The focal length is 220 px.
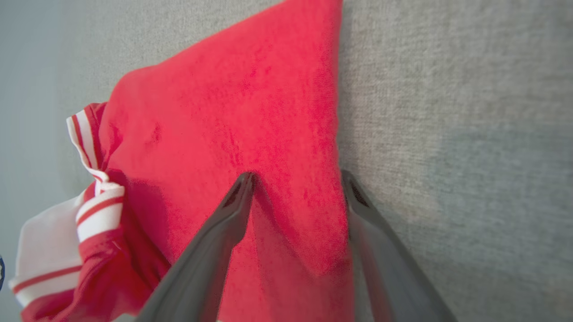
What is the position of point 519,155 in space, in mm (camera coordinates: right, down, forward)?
(67, -1, 61)

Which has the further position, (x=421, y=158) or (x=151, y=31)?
(x=151, y=31)

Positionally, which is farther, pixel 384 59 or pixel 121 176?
pixel 121 176

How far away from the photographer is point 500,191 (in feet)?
0.209

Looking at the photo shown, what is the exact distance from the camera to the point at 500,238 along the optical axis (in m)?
0.065

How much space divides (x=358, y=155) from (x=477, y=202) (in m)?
0.040

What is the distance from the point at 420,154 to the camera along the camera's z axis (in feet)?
0.245

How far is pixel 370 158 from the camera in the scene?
8.4 cm

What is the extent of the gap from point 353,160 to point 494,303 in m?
0.066

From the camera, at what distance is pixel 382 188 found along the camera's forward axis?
8.3cm

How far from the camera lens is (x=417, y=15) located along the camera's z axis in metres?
0.071

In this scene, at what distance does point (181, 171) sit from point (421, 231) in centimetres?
13.4

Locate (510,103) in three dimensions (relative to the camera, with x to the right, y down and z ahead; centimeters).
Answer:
(6.4, -1.6, 6.1)

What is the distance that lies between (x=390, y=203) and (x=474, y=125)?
0.119 ft

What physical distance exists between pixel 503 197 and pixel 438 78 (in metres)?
0.041

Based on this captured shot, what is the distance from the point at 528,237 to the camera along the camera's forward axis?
6.1cm

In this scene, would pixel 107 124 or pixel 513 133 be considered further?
pixel 107 124

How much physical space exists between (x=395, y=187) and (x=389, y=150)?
0.045 ft

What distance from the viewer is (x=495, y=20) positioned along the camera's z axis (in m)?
0.060

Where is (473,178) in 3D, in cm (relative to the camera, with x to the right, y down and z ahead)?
(5.8, 0.6, 6.7)

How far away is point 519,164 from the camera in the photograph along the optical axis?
61mm
